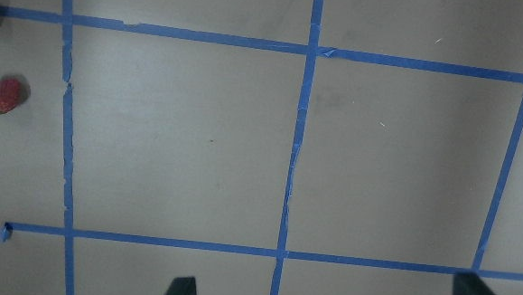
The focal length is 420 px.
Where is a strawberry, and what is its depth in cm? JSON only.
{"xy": [9, 86], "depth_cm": 41.2}
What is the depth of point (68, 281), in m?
0.494
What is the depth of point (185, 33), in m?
0.418
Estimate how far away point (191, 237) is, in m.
0.483
